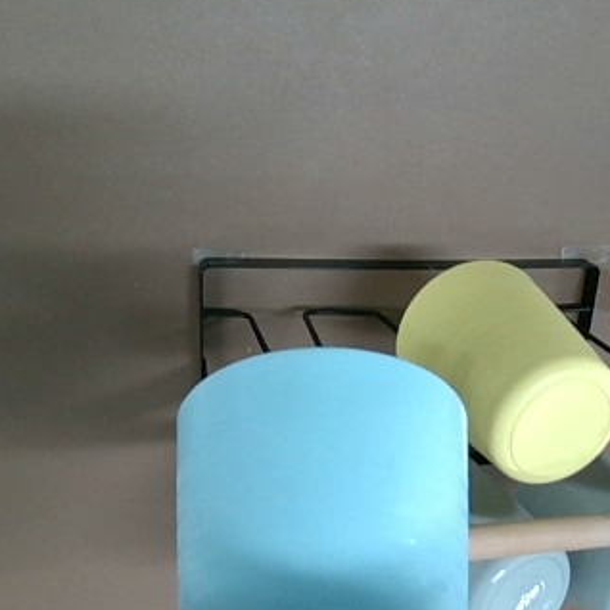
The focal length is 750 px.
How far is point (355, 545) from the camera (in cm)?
14.4
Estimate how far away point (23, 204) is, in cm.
35.6
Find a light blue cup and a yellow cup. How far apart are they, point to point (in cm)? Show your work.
Light blue cup: pixel (319, 453), depth ≈ 15.0 cm
Yellow cup: pixel (538, 390), depth ≈ 27.5 cm
Difference across the image ≈ 7.3 cm
Depth difference = 27.5 - 15.0 = 12.5 cm
Total distance = sqrt(difference across the image^2 + depth difference^2) = sqrt(7.3^2 + 12.5^2) = 14.5 cm
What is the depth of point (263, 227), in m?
0.390
